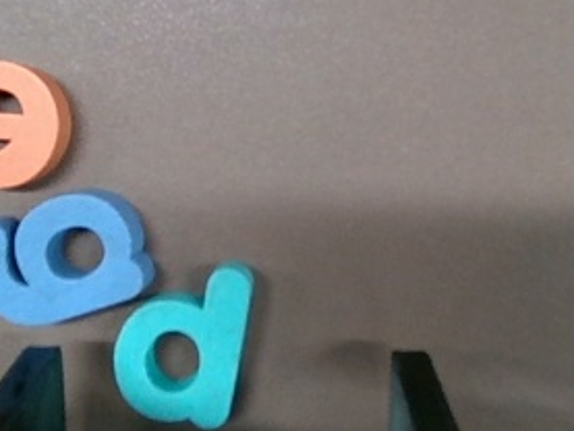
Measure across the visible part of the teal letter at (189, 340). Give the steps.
Real size ≈ 2.4 cm
Edge pixels: (122, 329), (240, 349)
Size in the image = √((240 − 122)² + (349 − 329)²) = 120 px
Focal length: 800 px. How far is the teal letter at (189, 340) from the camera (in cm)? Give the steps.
Depth = focal length × real size / size in the image = 800 × 2.4 / 120 = 16.0 cm
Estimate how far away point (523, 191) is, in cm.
15.9
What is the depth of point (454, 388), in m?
0.160
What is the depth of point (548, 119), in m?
0.159
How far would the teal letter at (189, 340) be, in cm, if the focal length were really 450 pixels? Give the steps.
Depth = focal length × real size / size in the image = 450 × 2.4 / 120 = 9.0 cm
